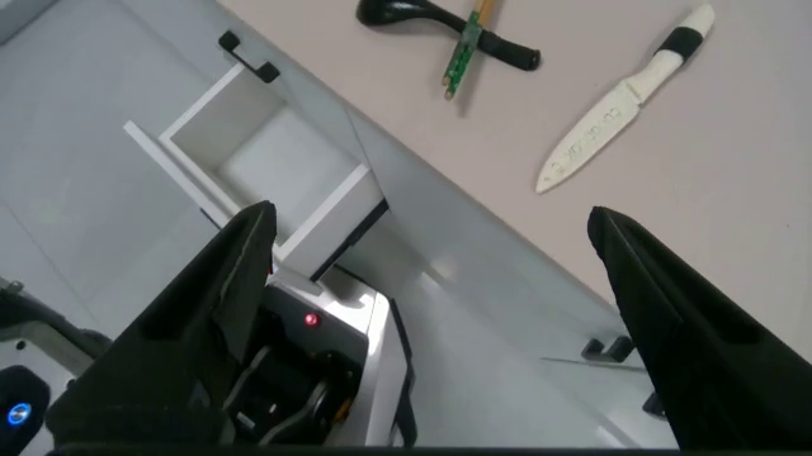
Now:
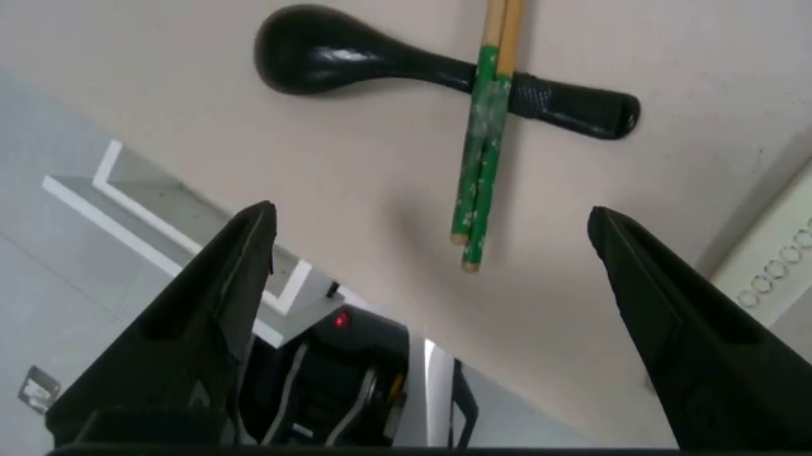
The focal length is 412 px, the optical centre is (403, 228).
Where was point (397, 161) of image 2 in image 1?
[418, 64]
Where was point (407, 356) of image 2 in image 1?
[363, 367]
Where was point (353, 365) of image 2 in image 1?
[307, 375]
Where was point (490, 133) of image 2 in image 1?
[468, 44]
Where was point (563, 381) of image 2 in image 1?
[486, 177]
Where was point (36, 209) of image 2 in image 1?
[52, 193]
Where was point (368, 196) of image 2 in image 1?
[399, 77]
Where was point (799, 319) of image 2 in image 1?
[605, 153]
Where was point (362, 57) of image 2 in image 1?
[412, 10]
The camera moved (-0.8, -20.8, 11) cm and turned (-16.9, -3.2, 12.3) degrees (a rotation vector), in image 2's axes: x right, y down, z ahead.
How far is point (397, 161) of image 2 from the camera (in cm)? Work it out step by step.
Same point in image 1: (418, 64)
Lens distortion: small
Without the rotation = (418, 64) rotated by (16.9, 3.2, -12.3) degrees = (389, -102)
Parallax in y = -102 − 161 = -263 px
Pixels from centre = -102 − 228 = -330 px
Depth = (focal length × move down − pixels from centre × move ahead) ÷ parallax = (412 × (-20.8) − (-330) × 11) ÷ (-263) = (-8569.6 − (-3630)) ÷ (-263) = -4939.6 ÷ (-263) = 18.8 cm
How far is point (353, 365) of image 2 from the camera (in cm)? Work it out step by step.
Same point in image 1: (307, 375)
Lens distortion: small
Without the rotation = (307, 375) rotated by (16.9, 3.2, -12.3) degrees = (355, 261)
Parallax in y = 261 − 365 = -104 px
Pixels from centre = 261 − 228 = 33 px
Depth = (focal length × move down − pixels from centre × move ahead) ÷ parallax = (412 × (-20.8) − 33 × 11) ÷ (-104) = (-8569.6 − 363) ÷ (-104) = -8932.6 ÷ (-104) = 85.9 cm
